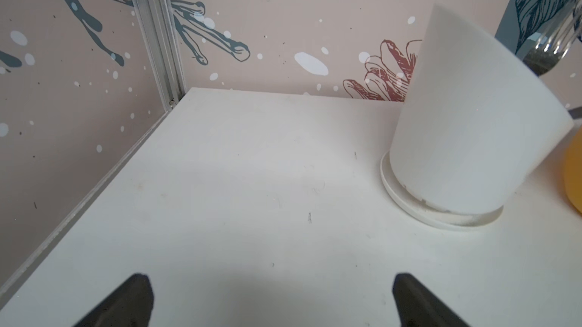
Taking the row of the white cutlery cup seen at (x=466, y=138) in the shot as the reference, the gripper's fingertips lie below it.
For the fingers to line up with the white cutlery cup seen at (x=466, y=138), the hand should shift 15cm right.
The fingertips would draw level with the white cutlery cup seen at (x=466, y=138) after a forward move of 11cm.
